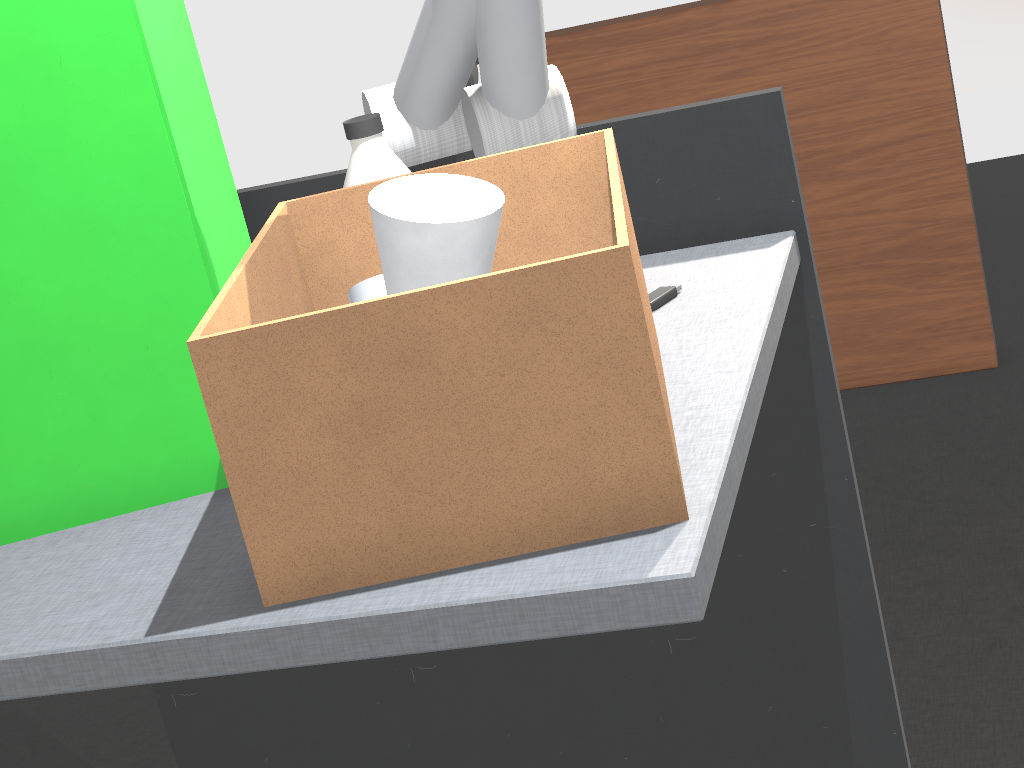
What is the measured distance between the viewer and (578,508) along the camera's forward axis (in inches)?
44.25

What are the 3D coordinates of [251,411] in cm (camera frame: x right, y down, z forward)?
(-15.1, 1.6, 111.1)

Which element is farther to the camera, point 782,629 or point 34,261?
point 782,629

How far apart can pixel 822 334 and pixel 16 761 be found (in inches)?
75.92

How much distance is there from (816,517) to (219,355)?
2.775ft

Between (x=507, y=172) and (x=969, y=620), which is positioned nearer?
(x=507, y=172)

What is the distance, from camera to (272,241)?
1.37m

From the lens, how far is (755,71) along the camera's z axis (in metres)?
3.77

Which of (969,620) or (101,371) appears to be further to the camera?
(969,620)

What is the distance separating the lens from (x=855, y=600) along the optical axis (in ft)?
5.97

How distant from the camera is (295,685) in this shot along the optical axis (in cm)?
198.8

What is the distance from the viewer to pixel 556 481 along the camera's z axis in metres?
1.12

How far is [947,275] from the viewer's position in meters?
3.83

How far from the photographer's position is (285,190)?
5.915ft

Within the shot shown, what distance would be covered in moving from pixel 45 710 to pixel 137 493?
2.10 metres

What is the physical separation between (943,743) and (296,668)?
99.8 centimetres

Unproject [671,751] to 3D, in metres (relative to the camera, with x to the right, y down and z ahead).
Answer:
(0.160, 0.369, 1.918)
